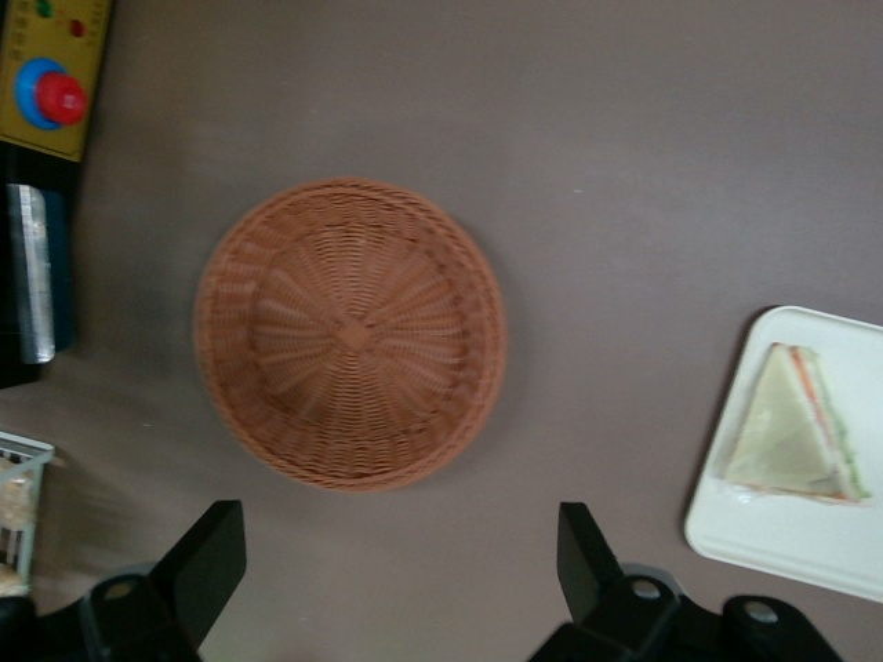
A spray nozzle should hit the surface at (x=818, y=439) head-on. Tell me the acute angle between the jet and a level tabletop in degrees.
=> 89 degrees
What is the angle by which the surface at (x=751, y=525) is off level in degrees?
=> 0 degrees
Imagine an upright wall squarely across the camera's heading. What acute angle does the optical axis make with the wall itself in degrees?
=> 9 degrees
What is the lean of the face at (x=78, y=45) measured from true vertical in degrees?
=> 1 degree
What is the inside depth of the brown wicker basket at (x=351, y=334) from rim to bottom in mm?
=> 46 mm
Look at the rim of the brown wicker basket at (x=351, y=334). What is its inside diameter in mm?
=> 275 mm
